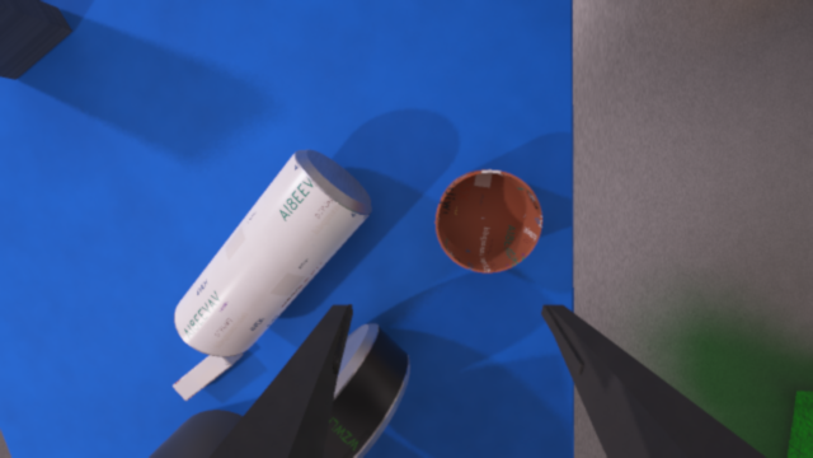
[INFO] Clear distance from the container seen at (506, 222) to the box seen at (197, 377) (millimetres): 181
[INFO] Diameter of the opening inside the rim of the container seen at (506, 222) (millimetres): 53
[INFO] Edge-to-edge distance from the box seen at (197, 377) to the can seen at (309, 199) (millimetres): 28
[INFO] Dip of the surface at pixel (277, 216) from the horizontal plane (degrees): 12
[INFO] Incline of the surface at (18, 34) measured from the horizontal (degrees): 90
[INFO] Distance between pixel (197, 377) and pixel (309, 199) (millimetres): 184
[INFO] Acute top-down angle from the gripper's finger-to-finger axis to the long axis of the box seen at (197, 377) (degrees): 39
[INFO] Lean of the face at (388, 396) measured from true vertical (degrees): 31
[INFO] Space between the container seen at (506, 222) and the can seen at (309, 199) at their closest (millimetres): 38
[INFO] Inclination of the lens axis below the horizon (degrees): 76
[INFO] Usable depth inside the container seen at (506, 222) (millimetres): 30
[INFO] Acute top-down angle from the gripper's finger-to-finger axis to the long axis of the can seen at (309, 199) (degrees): 47
